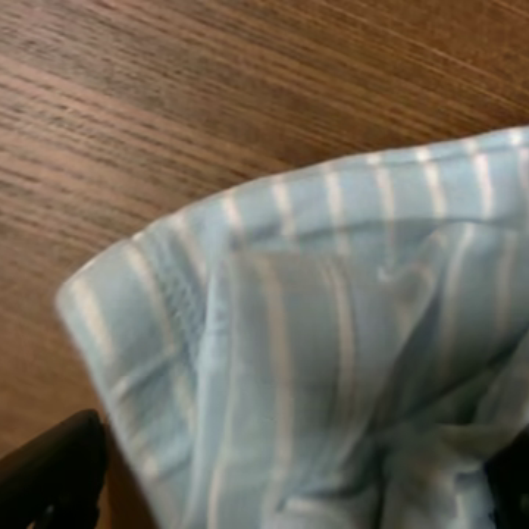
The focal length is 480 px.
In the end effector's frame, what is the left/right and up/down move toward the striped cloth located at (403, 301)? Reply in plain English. The in-plane displacement from the gripper axis to the striped cloth located at (403, 301) amounts to 2.2 cm right and 2.2 cm up.
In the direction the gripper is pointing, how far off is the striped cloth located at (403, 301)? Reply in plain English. The fingertips would come level with the striped cloth located at (403, 301) after a forward move of 1.4 cm.
